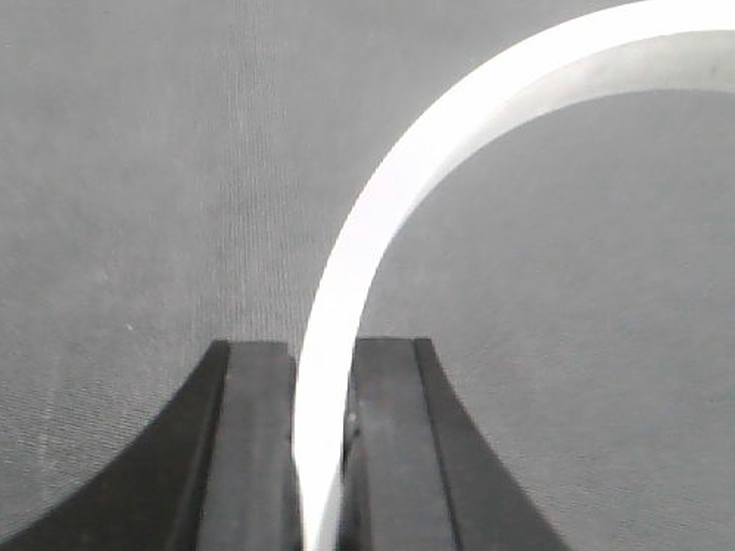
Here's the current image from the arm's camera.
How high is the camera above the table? The camera is at 12.2 in.
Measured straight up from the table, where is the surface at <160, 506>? It's 9.2 in up.
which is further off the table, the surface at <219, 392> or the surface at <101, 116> The surface at <219, 392> is higher.
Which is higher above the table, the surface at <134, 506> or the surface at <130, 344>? The surface at <134, 506> is higher.
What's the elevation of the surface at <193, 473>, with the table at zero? It's 9.0 in up.
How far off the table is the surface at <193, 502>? Its height is 9.1 in.
